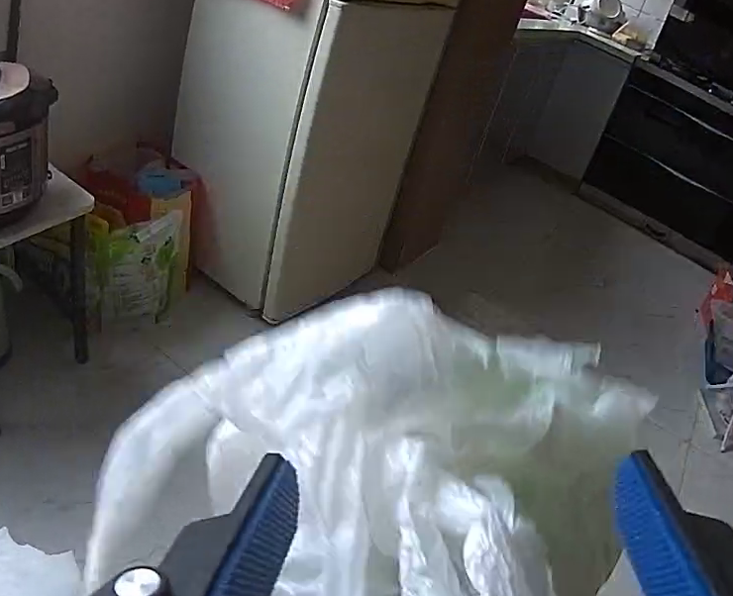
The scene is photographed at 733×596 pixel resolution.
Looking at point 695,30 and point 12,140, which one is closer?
point 12,140

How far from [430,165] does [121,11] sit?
99.7cm

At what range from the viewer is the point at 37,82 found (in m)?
0.951

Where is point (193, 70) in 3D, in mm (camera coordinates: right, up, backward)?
(-449, 567, -1426)

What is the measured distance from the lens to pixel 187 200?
1498 millimetres

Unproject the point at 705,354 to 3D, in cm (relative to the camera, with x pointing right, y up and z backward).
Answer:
(123.7, -20.7, -198.9)

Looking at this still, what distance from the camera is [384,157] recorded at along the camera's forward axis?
1604 mm

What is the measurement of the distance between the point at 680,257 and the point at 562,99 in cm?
98.4

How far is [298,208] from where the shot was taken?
4.611 ft

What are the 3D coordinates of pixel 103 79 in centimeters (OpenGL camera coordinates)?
(-69.4, 55.7, -140.5)

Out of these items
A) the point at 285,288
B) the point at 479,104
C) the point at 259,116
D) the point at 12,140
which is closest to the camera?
the point at 12,140

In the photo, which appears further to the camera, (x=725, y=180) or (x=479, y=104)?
(x=725, y=180)

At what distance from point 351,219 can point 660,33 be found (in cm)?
235.1

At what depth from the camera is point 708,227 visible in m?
2.625

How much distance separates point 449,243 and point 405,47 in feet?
3.181

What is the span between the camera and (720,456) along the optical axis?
1.596 meters

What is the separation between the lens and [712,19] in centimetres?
254.1

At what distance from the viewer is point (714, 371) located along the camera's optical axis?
6.127ft

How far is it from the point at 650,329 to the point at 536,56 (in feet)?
4.399

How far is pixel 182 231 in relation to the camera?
1.517 m

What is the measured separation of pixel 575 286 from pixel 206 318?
136.1cm

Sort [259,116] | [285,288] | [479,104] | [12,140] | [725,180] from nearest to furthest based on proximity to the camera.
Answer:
[12,140]
[259,116]
[285,288]
[479,104]
[725,180]

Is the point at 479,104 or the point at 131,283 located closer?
the point at 131,283
